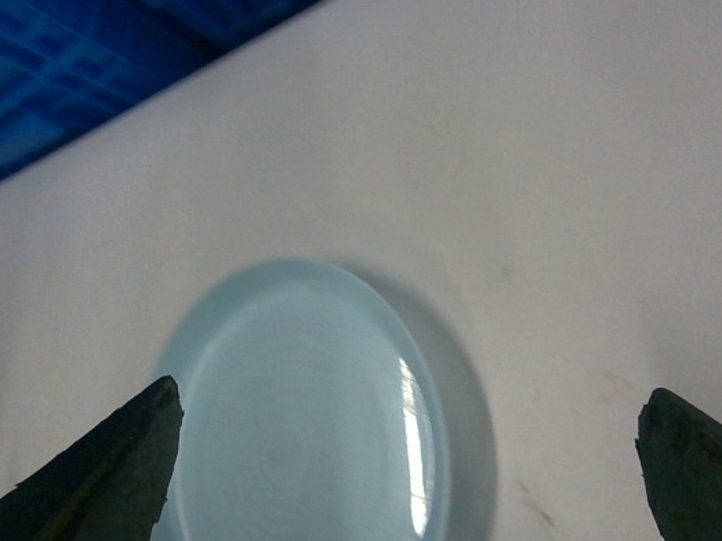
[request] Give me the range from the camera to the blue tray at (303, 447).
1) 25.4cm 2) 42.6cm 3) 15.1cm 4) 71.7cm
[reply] 1
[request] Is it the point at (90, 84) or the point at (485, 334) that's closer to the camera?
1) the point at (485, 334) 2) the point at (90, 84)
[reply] 1
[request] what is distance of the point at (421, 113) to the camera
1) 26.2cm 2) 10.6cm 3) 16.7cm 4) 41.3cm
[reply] 1
